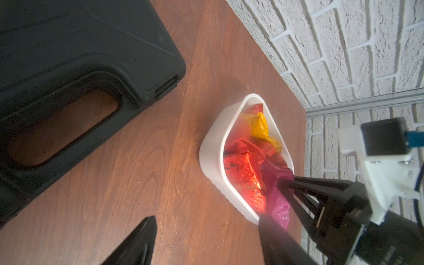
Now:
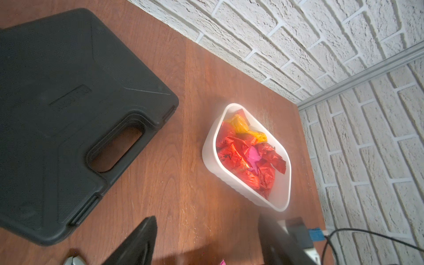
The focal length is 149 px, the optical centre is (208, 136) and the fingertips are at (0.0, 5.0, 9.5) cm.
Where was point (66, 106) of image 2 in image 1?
out of view
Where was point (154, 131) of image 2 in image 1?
[138, 110]
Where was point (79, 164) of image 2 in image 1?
out of view
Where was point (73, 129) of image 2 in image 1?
out of view
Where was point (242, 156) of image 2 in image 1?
[255, 171]
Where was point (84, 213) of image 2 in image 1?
out of view
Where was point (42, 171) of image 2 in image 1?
out of view
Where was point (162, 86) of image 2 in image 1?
[164, 38]
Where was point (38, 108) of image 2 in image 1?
out of view
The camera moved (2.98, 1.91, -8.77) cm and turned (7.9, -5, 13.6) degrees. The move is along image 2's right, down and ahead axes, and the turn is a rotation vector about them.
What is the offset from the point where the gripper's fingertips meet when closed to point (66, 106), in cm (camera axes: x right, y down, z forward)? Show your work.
Same point in image 1: out of view, so can't triangulate
Depth by eye ≈ 17.1 cm
Right of the camera ≈ -16.4 cm
Down from the camera ≈ -3.3 cm
Offset = (right, down, depth) - fingertips = (-16.4, -3.3, 17.1) - (0.0, 5.0, 9.5) = (-16.4, -8.3, 7.6) cm
Is that point where the fingertips would close? no
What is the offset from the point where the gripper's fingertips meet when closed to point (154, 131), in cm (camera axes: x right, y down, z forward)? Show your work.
Same point in image 1: (138, 110)
Lens distortion: small
Corrected for the turn = (138, 110) rotated by (-7.9, 5, -13.6) degrees = (152, 146)
Disparity in y = 146 - 131 = 15 px
Pixels from centre = 146 - 136 = 10 px
Depth = (focal length * move down - pixels from centre * move ahead) / disparity = (149 * 1.91 - 10 * (-8.77)) / 15 = (284.59 - (-87.7)) / 15 = 372.29 / 15 = 24.8 cm
Right of the camera = (x - centre x) * depth / focal length = (154 - 208) * 24.8 / 149 = -9.0 cm
Down from the camera = (y - centre y) * depth / focal length = (131 - 136) * 24.8 / 149 = -0.8 cm
Offset = (right, down, depth) - fingertips = (-9.0, -0.8, 24.8) - (0.0, 5.0, 9.5) = (-9.0, -5.8, 15.3) cm
Is that point where the fingertips would close? no
